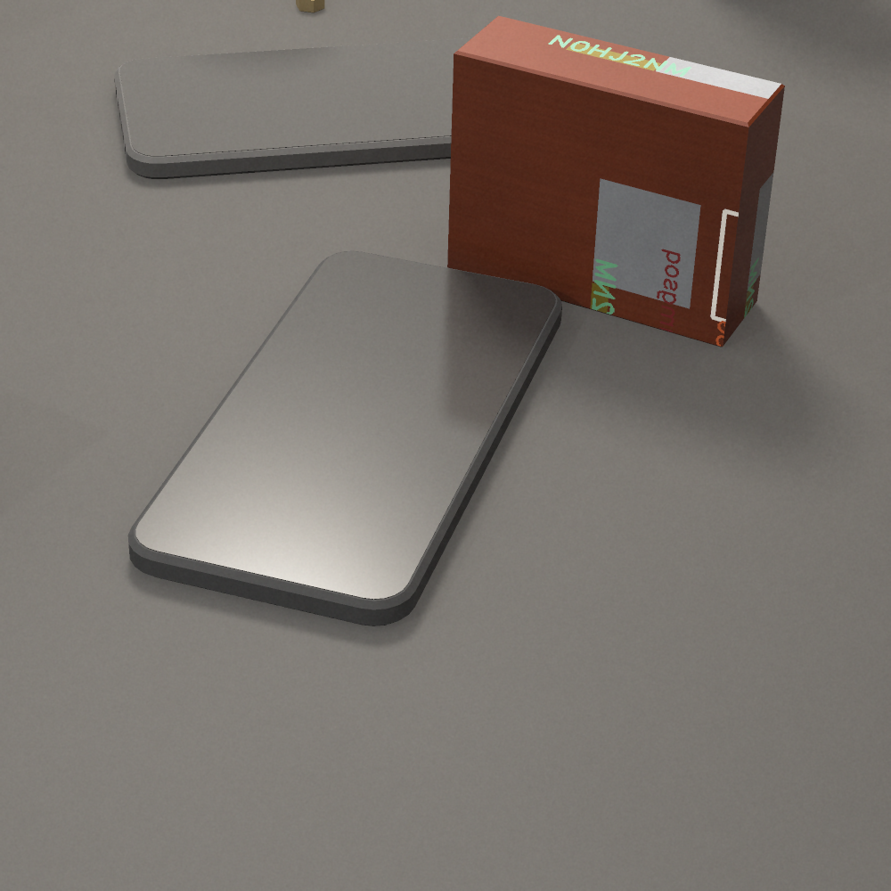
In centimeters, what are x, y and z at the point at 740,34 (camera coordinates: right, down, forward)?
(10.8, -15.1, 79.8)

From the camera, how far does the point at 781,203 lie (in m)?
0.697

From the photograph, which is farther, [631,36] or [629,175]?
[631,36]

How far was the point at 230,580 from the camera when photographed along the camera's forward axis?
529 mm

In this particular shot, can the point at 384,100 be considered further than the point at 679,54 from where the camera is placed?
No

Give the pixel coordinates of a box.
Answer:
(612, 176)

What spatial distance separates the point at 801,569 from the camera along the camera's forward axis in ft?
1.794

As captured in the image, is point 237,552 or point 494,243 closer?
point 237,552

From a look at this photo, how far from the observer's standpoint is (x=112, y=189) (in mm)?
694

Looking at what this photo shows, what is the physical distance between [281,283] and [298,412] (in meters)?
0.079

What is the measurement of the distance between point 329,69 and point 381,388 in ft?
0.637

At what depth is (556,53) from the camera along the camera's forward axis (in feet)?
2.025

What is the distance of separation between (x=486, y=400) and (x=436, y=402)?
0.014 meters

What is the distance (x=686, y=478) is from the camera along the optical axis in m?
0.577

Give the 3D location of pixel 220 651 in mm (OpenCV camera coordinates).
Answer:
(-53, 49, 516)

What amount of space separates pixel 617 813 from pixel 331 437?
14.4 centimetres

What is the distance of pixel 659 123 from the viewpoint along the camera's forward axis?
0.597 meters

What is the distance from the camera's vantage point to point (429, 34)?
79.1 centimetres
